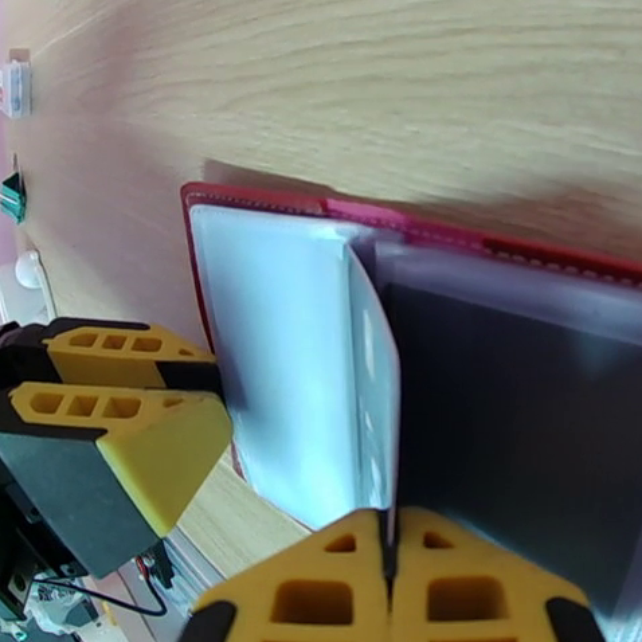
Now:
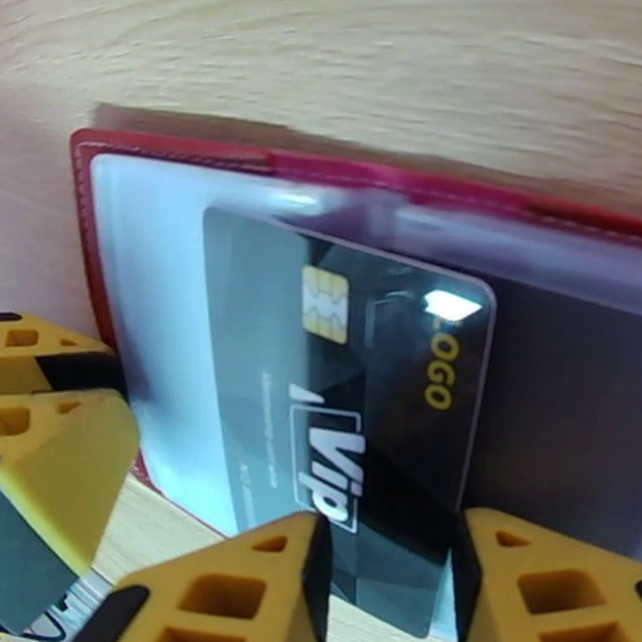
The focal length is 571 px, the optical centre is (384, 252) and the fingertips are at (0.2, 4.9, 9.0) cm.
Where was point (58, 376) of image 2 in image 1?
[172, 378]
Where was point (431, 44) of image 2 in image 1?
[446, 132]
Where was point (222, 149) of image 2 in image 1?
[292, 199]
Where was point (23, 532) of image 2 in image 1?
[118, 494]
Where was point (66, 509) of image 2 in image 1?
[157, 481]
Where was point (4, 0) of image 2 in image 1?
[138, 56]
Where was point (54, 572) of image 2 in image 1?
[138, 530]
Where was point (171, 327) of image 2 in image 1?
[262, 346]
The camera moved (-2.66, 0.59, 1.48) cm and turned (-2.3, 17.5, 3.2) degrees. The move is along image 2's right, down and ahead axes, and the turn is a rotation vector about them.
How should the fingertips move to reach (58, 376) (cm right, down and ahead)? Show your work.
Match in image 1: (172, 378)
Lens distortion: too large to triangulate
Depth ≈ 12.3 cm
Right of the camera ≈ -8.3 cm
Down from the camera ≈ 3.1 cm
From the fingertips = (right, down, depth) - fingertips = (-8.3, 3.1, 12.3) - (0.2, 4.9, 9.0) = (-8.5, -1.8, 3.3) cm
Between the fingers? no
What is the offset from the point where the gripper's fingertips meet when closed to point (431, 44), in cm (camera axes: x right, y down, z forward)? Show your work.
Match in image 1: (446, 132)
Lens distortion: small
Corrected for the turn = (446, 132) rotated by (2.3, -17.5, -3.2) degrees = (262, 107)
Shift in x = 262 - 431 = -169 px
Pixels from centre = 262 - 384 = -122 px
Depth = (focal length · move right - pixels from centre · move ahead) / shift = (571 · (-2.66) - (-122) · 1.48) / (-169) = (-1518.86 - (-180.56)) / (-169) = -1338.3 / (-169) = 7.9 cm
Right of the camera = (x - centre x) · depth / focal length = (431 - 384) · 7.9 / 571 = 0.7 cm
Down from the camera = (y - centre y) · depth / focal length = (44 - 252) · 7.9 / 571 = -2.9 cm
From the fingertips = (right, down, depth) - fingertips = (0.7, -2.9, 7.9) - (0.2, 4.9, 9.0) = (0.5, -7.8, -1.1) cm
Between the fingers? no
